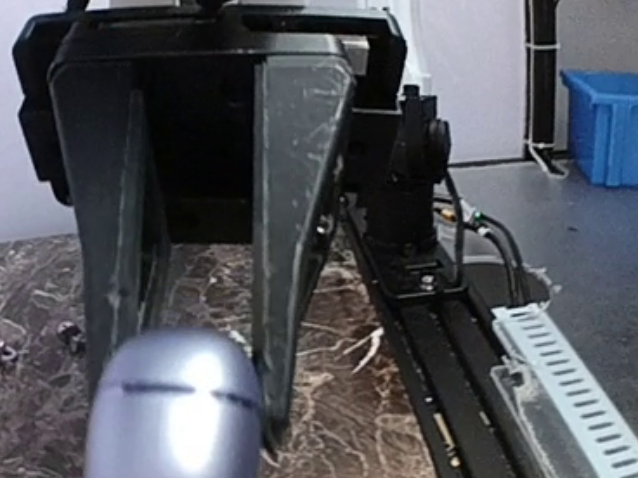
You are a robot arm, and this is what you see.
Question: how far the surface at [65, 210] from the surface at [597, 239]
Answer: around 622 millimeters

Question: Is distance camera to the surface at [156, 205] smaller than 200 millimeters?
Answer: yes

Question: Does the surface at [65, 210] appear closer to the camera than the surface at [526, 309] in this picture?
Answer: no

